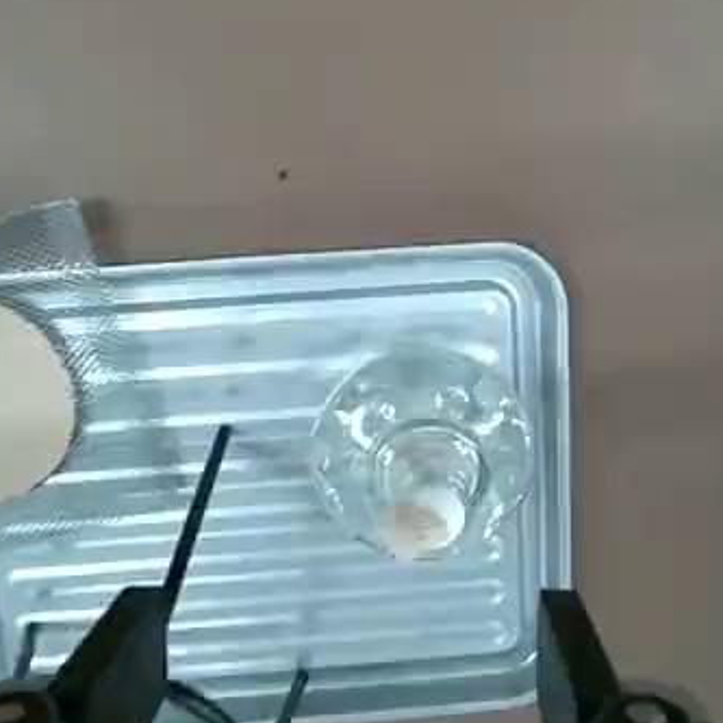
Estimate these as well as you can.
Does the ridged silver tray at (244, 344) lie on the left-hand or right-hand side of the gripper?

Left.

vertical gripper-frame offset to the ridged silver tray?

2.9cm up.

What's the approach distance from the fingertips to the ridged silver tray?

17.5cm.

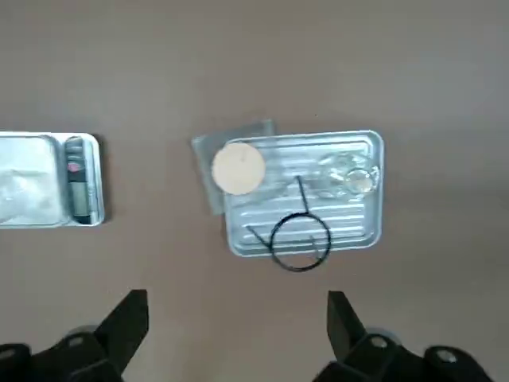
Does the ridged silver tray at (354, 220) lie on the left-hand or right-hand side of the gripper?

Right.

What's the approach distance from the fingertips to the ridged silver tray at (354, 220)?

37.0cm.

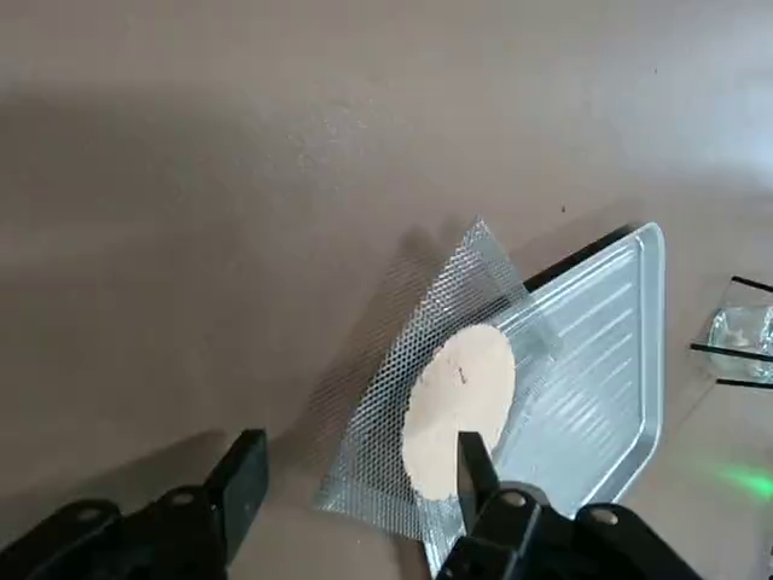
Does the ridged silver tray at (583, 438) lie on the left-hand or right-hand side of the gripper?

Right.

What's the approach distance from the fingertips to the ridged silver tray?

16.3cm.

